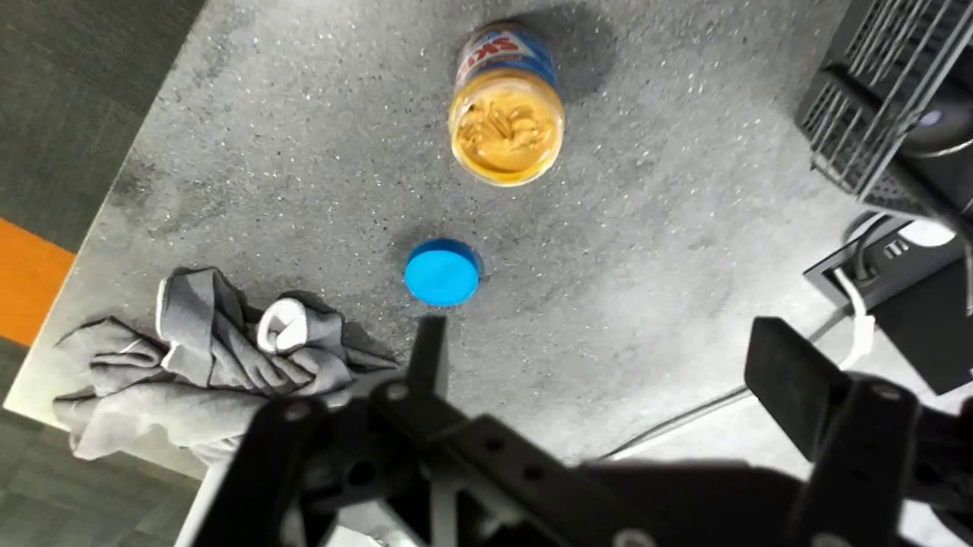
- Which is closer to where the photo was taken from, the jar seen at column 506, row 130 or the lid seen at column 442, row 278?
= jar
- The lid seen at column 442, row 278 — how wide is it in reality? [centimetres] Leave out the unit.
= 7.6
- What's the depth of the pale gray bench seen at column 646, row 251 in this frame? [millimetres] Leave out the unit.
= 553
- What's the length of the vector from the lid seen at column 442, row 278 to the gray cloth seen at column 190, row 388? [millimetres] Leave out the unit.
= 289
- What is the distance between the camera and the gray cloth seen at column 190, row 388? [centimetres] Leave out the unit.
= 57.7
